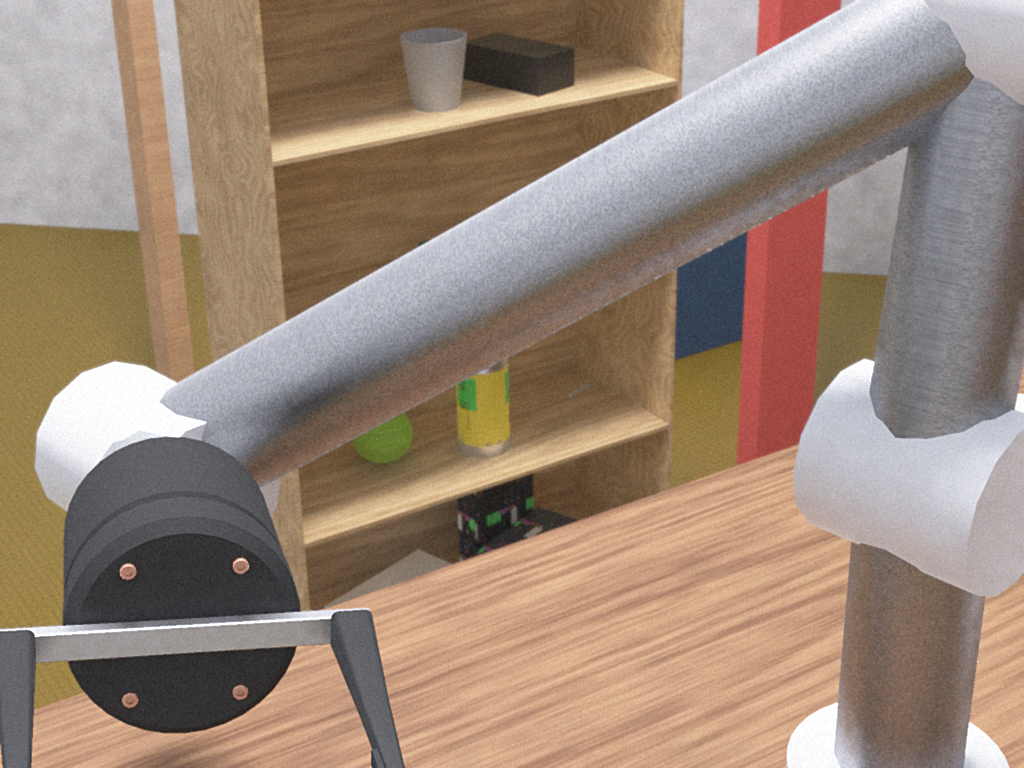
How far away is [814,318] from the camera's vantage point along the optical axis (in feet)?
8.557

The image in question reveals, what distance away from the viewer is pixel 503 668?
0.782m

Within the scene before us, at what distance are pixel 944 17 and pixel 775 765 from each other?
34.2 centimetres

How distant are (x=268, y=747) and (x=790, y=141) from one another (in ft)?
1.205

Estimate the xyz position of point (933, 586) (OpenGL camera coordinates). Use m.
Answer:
(0.155, -0.074, -0.598)

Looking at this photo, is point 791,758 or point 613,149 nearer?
point 613,149

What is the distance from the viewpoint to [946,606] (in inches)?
23.70

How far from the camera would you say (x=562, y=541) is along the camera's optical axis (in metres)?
0.888

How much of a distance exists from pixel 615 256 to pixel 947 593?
0.578 ft

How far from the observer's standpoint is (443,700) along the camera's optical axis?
2.494 ft

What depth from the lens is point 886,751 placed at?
63.4 centimetres

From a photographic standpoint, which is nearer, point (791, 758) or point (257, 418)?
point (257, 418)

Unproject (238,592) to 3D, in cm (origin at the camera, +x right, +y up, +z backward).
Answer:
(-8.5, -6.5, -50.8)

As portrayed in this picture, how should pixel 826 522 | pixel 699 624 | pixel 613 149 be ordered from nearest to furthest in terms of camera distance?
pixel 613 149
pixel 826 522
pixel 699 624

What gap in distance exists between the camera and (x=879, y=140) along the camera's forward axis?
549 millimetres

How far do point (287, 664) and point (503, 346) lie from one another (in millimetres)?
146

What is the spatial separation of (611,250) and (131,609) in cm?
20.4

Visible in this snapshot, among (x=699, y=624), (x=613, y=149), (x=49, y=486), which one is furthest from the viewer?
(x=699, y=624)

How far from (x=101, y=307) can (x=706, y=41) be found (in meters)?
1.408

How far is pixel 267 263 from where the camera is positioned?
5.329 feet

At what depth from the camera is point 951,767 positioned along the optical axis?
64.0cm

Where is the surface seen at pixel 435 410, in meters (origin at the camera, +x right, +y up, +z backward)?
(-0.096, -0.033, -2.035)
